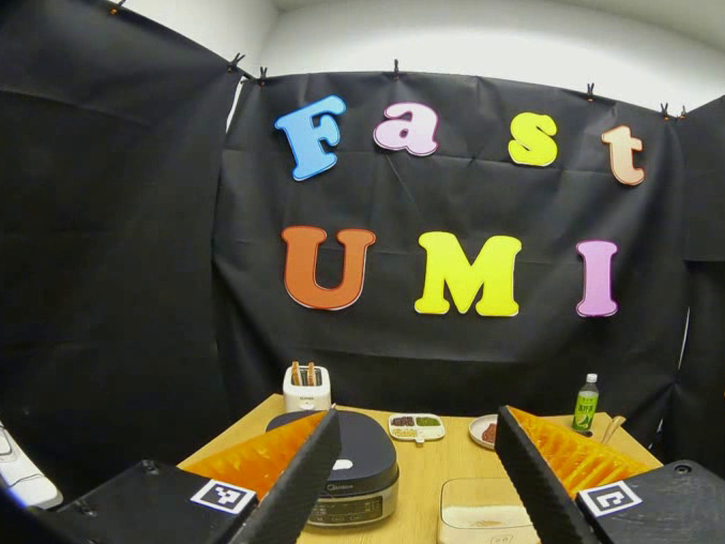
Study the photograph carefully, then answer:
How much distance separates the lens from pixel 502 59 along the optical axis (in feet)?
3.91

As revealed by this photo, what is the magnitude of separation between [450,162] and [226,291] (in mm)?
921

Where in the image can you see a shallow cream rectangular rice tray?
(485, 528)

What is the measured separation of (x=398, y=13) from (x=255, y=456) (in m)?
2.04

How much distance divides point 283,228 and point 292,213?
0.220ft

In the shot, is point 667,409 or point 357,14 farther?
point 357,14

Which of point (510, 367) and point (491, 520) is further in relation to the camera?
point (510, 367)

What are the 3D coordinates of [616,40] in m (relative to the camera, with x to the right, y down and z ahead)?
(1.275, -1.477, 1.045)

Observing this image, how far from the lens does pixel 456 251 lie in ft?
3.44

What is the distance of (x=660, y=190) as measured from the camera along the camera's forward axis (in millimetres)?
818

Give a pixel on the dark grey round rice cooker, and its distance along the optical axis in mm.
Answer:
(353, 464), 427 mm

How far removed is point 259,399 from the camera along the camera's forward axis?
1163mm

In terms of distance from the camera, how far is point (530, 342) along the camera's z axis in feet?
3.13

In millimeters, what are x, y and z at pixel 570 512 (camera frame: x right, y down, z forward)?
(47, 71, 53)

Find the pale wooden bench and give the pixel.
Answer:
(410, 541)

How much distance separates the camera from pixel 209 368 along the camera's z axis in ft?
3.73

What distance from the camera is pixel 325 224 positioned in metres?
1.14

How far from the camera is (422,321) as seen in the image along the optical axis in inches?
41.83

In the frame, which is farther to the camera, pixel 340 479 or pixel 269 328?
pixel 269 328

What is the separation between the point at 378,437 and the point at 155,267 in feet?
2.87
